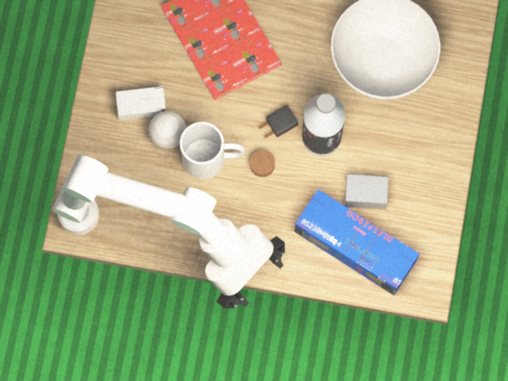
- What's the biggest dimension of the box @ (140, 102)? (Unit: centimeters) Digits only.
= 8
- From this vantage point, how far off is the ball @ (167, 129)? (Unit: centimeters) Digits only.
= 324
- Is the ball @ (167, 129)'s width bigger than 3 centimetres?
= yes
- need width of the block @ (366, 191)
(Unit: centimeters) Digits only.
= 7
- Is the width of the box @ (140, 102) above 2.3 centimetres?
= yes
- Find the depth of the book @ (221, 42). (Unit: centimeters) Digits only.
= 333
